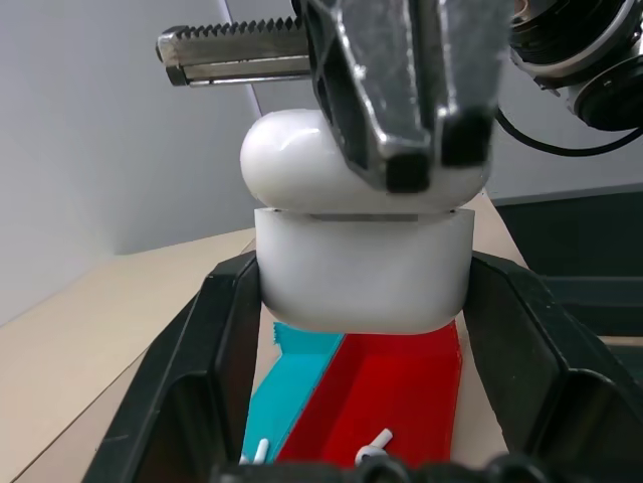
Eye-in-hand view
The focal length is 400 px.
How far off is the white case at (x=363, y=287) from whoever took this picture? Report lengths in centimetres. Round it.
roughly 9 cm
Given the surface at (x=234, y=300) and the surface at (x=67, y=438), return the one farther from the camera.
the surface at (x=67, y=438)
Is the surface at (x=389, y=437) out past 30 cm from the camera? Answer yes or no.
no
Estimate the true distance between the white case at (x=363, y=287) and the surface at (x=67, y=438). Report lengths in centimetres. Round it.
roughly 34 cm
Give me the range from the camera to the surface at (x=528, y=304). Report lengths in centimetres. Round it.
roughly 7 cm
